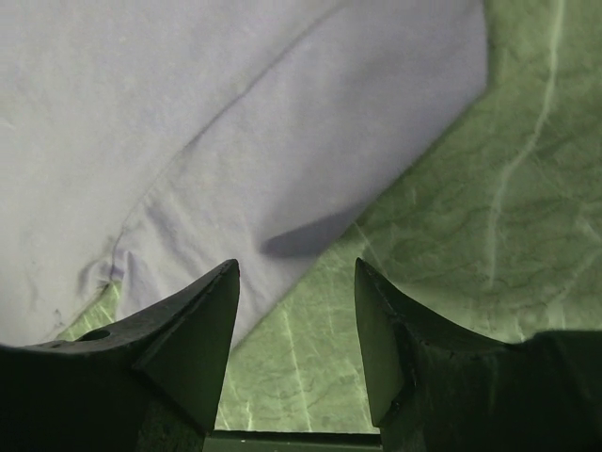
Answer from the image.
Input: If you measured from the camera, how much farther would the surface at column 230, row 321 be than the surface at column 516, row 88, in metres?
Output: 0.034 metres
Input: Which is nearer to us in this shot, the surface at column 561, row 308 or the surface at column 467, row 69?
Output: The surface at column 467, row 69
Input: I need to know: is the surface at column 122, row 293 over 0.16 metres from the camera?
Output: Yes
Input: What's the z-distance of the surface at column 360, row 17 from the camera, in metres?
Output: 0.107 metres
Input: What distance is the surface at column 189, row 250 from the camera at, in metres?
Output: 0.183 metres
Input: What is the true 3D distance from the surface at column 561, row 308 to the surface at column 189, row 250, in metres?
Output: 0.157 metres
